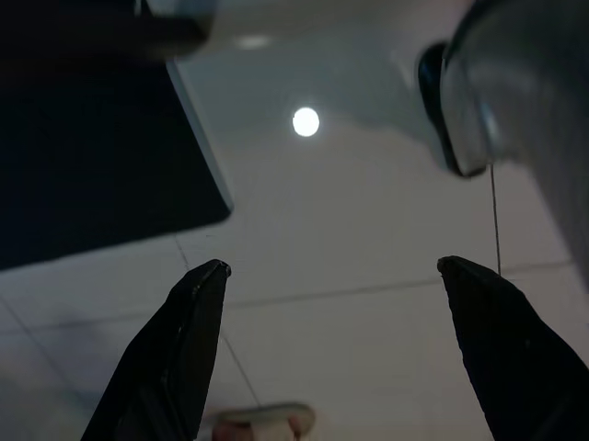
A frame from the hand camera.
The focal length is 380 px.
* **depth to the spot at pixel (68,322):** 88.5 centimetres
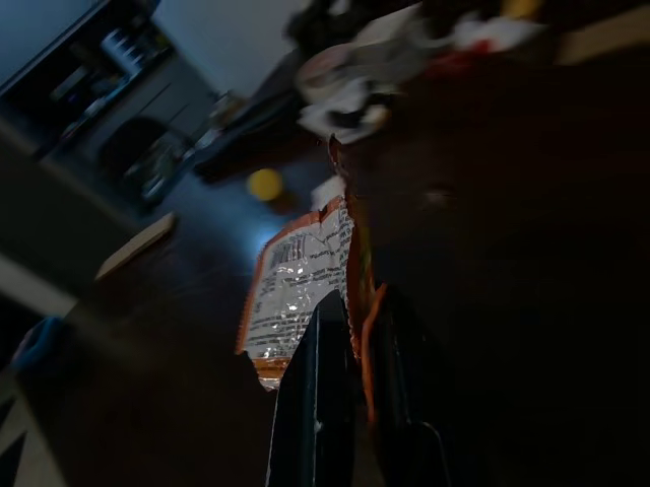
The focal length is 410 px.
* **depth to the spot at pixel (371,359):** 8.4 centimetres
